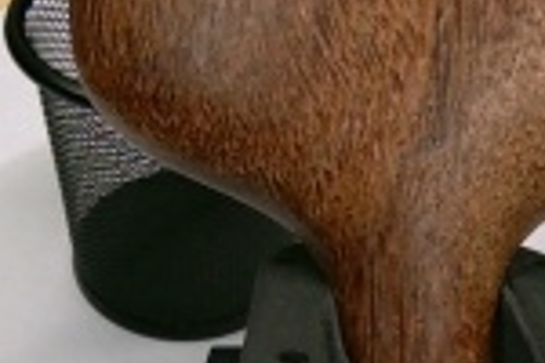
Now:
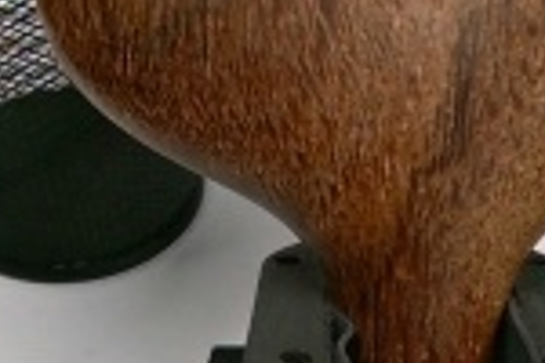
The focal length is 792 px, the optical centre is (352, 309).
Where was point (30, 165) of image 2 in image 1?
[170, 244]
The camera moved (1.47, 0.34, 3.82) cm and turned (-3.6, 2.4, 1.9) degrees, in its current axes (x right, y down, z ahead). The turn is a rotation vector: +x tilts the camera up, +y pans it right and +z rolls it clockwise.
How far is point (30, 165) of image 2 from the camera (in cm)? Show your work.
Match in image 1: (170, 244)
Lens distortion: small
With the camera's turn undone = (170, 244) rotated by (3.6, -2.4, -1.9) degrees = (130, 199)
Parallax in x = 130 − 30 = 100 px
Pixels from centre = 130 − 352 = -222 px
Depth = (focal length × move right − pixels from centre × move ahead) / parallax = (792 × 1.47 − (-222) × 3.82) / 100 = (1164.24 − (-848.04)) / 100 = 2012.28 / 100 = 20.1 cm
